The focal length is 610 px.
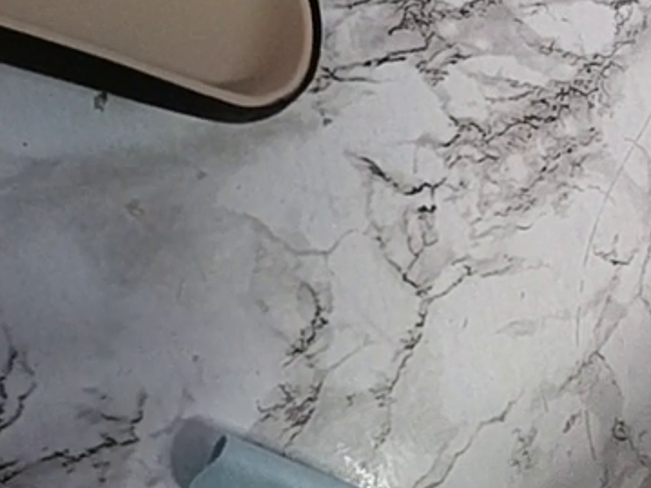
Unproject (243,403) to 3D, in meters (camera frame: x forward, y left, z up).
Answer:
(0.149, 0.020, -0.040)

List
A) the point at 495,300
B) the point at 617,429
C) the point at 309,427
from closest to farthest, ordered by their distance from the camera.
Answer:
the point at 309,427 → the point at 495,300 → the point at 617,429

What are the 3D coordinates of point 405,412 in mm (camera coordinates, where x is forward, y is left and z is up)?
(173, -24, -49)

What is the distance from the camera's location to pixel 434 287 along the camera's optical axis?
18.2 centimetres

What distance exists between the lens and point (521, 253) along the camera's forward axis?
8.01 inches

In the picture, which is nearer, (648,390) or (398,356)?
(398,356)

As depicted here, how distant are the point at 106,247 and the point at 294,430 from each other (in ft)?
0.220

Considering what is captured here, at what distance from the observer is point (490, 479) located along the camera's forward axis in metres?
0.187

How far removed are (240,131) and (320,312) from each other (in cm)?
5.2

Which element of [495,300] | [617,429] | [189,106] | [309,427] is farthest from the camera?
[617,429]

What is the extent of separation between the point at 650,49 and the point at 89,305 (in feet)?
0.942

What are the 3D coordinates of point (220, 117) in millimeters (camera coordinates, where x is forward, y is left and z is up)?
(131, 23, 28)

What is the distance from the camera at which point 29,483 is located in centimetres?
12.0

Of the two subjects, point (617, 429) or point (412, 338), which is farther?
point (617, 429)

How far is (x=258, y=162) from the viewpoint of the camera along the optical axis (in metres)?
0.158

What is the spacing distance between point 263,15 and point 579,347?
161 mm

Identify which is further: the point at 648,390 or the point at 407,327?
the point at 648,390

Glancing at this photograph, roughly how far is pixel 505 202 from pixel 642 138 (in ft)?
0.356

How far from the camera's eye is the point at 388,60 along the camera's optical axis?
185 mm

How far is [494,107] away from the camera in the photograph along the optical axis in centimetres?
20.6

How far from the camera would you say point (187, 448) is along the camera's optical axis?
0.459ft

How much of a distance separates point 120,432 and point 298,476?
1.92 inches

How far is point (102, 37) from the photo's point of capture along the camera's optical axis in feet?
0.458
